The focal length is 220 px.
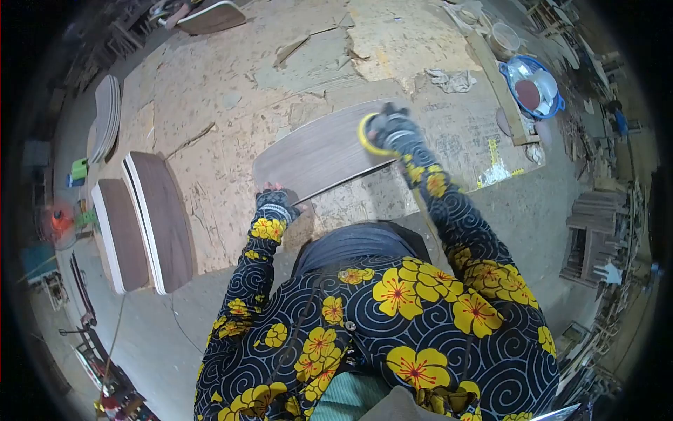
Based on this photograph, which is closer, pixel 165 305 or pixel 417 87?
pixel 417 87

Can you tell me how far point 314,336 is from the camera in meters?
0.210

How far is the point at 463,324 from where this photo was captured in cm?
17.0

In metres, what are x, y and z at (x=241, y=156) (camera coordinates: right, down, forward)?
(-0.292, -0.198, 0.602)

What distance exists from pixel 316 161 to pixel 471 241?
403 mm

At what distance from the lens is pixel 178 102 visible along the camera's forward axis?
1.828 ft

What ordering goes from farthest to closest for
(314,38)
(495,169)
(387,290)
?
(495,169), (314,38), (387,290)

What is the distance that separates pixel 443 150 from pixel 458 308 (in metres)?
0.539

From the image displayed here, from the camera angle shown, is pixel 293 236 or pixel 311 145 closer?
pixel 311 145

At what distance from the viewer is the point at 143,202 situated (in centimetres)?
43.9

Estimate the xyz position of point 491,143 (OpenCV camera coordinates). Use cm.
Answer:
(53.8, -26.8, 57.0)

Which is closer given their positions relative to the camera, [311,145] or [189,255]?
[311,145]

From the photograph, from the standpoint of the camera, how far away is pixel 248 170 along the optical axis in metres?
0.605

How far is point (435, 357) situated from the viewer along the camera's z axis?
157mm

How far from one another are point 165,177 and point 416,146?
2.550 feet

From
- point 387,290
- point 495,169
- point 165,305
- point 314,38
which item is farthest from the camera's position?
point 165,305

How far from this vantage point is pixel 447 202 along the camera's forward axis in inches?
13.41

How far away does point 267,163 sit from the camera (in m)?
0.568

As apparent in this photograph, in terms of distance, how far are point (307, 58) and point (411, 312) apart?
729 millimetres

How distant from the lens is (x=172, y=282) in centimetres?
52.3

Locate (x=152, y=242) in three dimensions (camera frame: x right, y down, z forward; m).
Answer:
(-0.542, 0.063, 0.460)

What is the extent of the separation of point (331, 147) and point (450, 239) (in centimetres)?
35.5

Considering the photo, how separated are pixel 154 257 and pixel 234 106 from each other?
1.749 feet
